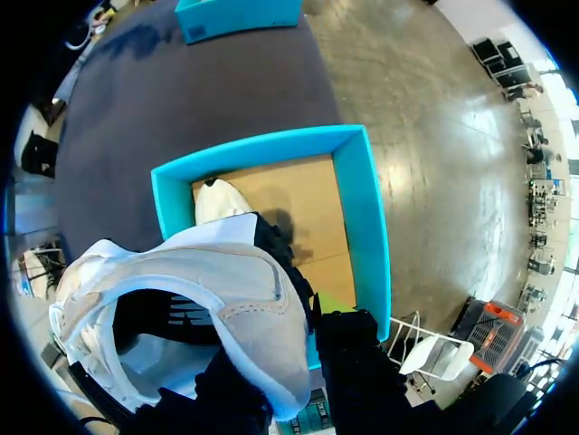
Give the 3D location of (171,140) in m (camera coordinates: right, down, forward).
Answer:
(-0.274, -0.174, 0.302)

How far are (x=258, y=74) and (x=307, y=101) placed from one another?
0.130 metres

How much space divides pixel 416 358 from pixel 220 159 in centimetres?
176.3

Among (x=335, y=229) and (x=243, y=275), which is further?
(x=335, y=229)

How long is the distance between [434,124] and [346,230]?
181.2cm

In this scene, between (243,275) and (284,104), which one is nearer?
(243,275)

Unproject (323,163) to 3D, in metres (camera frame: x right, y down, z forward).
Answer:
(0.042, -0.117, 0.363)

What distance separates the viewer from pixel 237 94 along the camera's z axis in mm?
319

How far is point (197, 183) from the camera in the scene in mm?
320

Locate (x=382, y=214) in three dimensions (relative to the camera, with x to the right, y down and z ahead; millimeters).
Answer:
(112, -12, 251)

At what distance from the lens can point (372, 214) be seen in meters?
0.271

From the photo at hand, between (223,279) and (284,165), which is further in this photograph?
(284,165)

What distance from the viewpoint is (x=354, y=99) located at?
1.157 m

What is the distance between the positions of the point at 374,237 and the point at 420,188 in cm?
142.4

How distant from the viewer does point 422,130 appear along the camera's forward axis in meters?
1.315

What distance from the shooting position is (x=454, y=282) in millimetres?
1631

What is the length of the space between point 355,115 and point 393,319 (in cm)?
167.8

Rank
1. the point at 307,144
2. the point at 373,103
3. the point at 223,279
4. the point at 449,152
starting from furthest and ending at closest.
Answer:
the point at 449,152
the point at 373,103
the point at 307,144
the point at 223,279

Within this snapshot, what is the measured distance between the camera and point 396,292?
1418 mm

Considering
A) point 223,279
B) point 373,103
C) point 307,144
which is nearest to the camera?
point 223,279

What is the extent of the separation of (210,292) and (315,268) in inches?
13.20

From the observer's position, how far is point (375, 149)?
1.236 meters

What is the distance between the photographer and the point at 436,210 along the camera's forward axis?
1.429 metres
